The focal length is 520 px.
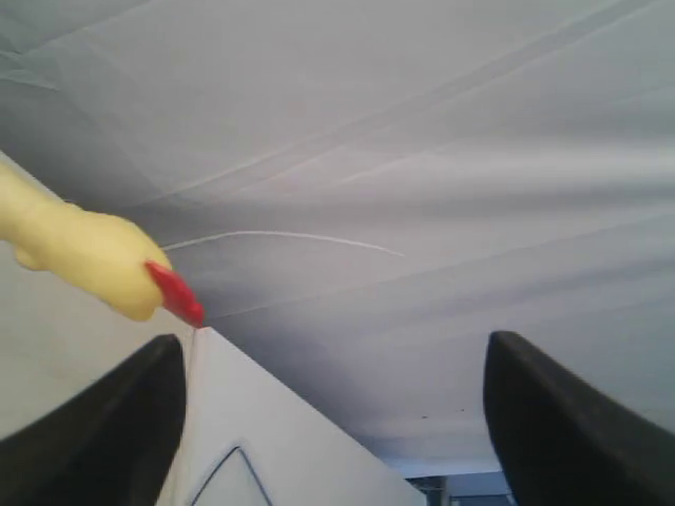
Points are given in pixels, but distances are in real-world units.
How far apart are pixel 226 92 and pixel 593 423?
51.8 cm

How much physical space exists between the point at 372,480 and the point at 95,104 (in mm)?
1134

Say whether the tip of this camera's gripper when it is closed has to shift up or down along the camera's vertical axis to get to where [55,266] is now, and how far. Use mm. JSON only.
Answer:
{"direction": "up", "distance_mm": 20}

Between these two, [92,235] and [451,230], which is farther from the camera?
[451,230]

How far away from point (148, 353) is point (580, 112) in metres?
0.587

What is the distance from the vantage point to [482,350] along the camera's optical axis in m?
1.074

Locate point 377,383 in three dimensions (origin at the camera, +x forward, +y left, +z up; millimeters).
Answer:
(1191, -94, -343)

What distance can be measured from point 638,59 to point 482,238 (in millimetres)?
316

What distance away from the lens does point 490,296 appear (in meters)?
0.905

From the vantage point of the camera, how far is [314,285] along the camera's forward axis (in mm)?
857

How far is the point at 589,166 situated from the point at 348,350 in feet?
1.944

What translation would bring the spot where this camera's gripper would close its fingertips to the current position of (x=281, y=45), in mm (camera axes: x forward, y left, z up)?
(380, 52, 212)

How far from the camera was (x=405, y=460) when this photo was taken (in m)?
1.695

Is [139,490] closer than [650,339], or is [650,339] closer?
[139,490]

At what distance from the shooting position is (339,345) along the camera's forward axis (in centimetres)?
103.3

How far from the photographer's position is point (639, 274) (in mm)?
856

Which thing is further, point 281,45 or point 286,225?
point 286,225

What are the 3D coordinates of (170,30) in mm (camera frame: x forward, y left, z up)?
(485, 153, 188)

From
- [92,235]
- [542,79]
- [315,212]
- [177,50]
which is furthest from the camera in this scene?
[315,212]

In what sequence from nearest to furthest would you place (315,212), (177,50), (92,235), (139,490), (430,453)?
(139,490)
(92,235)
(177,50)
(315,212)
(430,453)

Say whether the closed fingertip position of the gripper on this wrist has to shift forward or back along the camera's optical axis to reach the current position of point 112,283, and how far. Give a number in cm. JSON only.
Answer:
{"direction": "forward", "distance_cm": 6.9}

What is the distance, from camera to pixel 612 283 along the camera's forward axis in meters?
0.876

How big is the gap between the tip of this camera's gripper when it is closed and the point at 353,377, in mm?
1077

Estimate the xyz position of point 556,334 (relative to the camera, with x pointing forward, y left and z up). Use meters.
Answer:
(1.021, -0.430, -0.198)

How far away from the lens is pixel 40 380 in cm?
45.6

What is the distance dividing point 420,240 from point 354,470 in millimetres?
698

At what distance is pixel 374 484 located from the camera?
1331 mm
